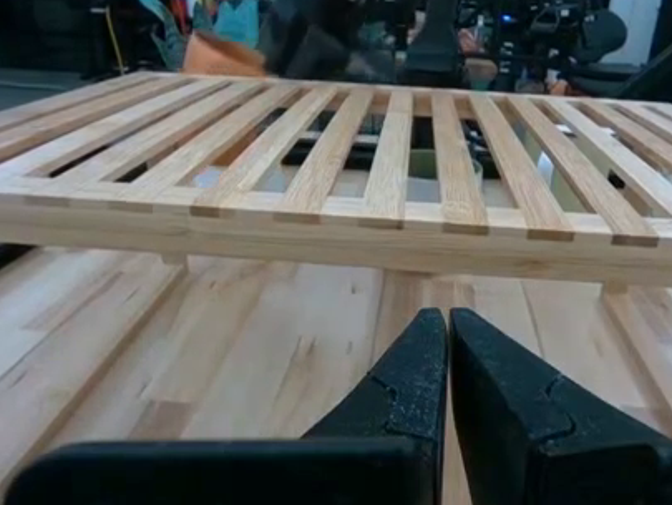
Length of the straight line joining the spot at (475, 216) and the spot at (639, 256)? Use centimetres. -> 6
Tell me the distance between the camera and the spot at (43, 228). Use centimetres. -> 19
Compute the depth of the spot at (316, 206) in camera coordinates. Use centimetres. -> 18
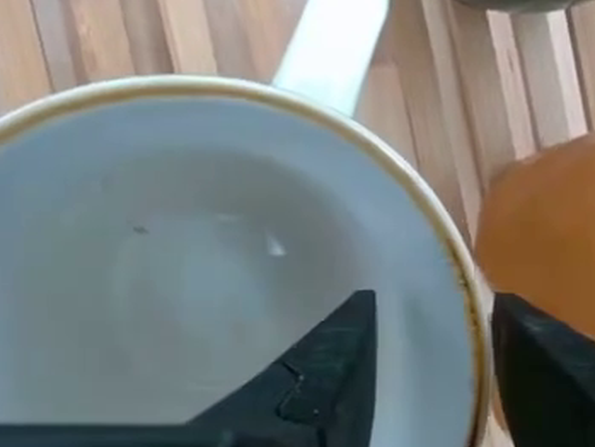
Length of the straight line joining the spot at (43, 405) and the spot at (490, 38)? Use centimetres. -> 20
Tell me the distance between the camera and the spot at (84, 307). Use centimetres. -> 12
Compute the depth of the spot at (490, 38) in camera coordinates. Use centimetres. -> 22
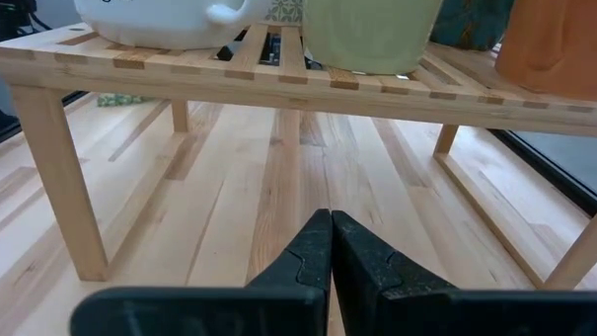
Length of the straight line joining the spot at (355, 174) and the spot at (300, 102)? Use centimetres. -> 27
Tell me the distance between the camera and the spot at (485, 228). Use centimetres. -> 37
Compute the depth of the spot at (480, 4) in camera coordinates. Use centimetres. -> 29
